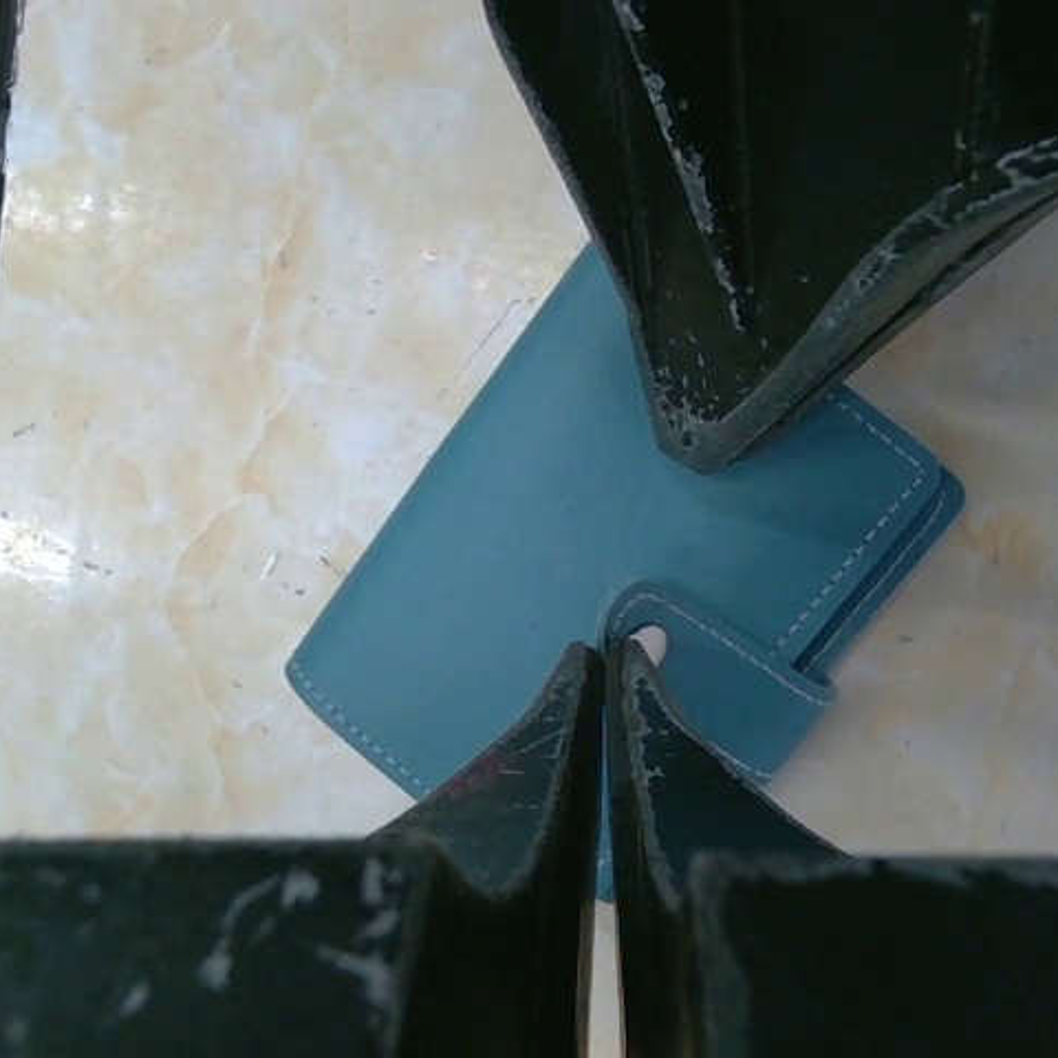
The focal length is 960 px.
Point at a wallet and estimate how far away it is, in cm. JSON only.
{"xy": [556, 541], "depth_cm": 16.9}
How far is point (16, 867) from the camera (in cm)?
3.3
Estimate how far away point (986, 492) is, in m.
0.168
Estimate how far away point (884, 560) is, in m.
0.166
